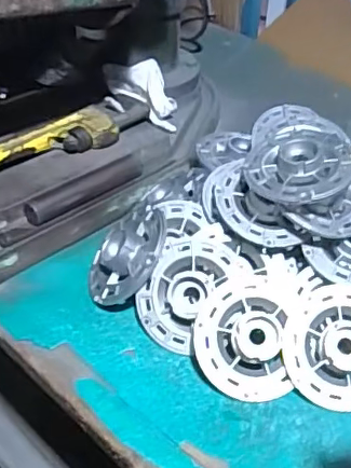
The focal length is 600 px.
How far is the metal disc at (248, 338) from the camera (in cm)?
55.0
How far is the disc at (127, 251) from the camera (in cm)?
61.2
